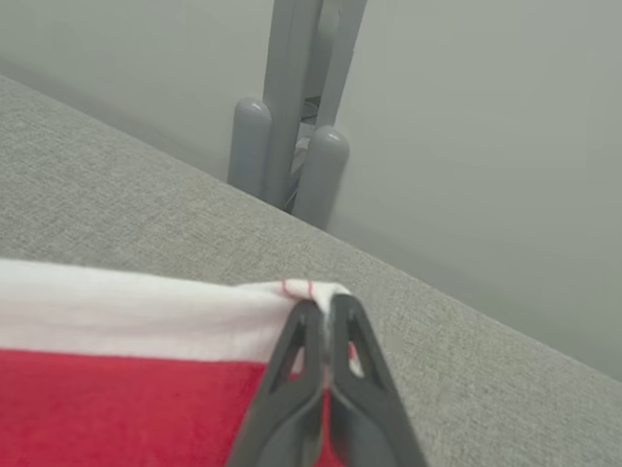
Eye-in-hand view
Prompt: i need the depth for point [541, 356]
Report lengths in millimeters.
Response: roughly 185 mm

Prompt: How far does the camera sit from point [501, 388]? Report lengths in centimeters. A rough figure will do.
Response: roughly 17 cm

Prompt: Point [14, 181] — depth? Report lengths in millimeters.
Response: roughly 198 mm

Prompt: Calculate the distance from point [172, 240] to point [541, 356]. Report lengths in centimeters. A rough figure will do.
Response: roughly 14 cm

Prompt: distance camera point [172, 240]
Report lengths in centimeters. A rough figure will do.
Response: roughly 19 cm

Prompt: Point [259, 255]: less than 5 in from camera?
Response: no

